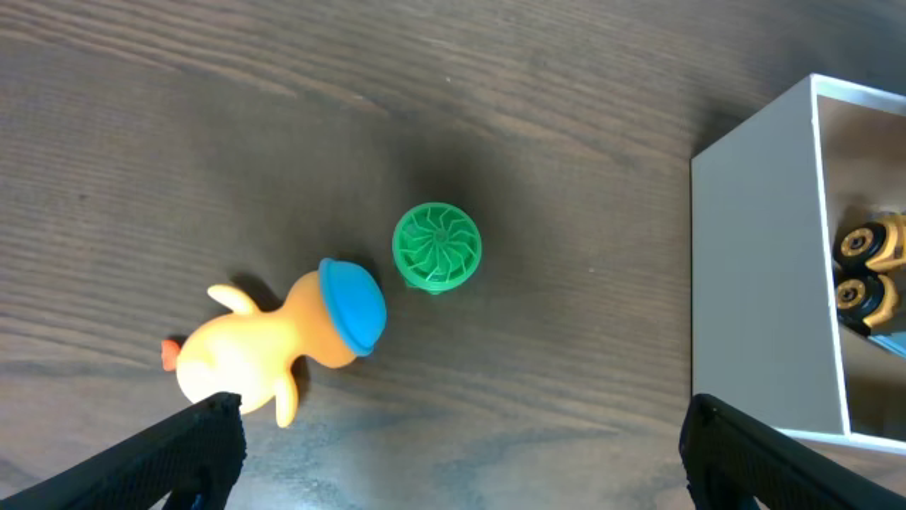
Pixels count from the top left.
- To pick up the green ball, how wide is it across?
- 5.1 centimeters
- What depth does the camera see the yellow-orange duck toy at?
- 21.3 centimeters
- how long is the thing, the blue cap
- 4.6 centimeters
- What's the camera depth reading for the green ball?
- 26.4 centimeters
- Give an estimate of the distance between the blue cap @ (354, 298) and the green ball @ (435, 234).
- 6.1 centimeters
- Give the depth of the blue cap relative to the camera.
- 23.1 centimeters
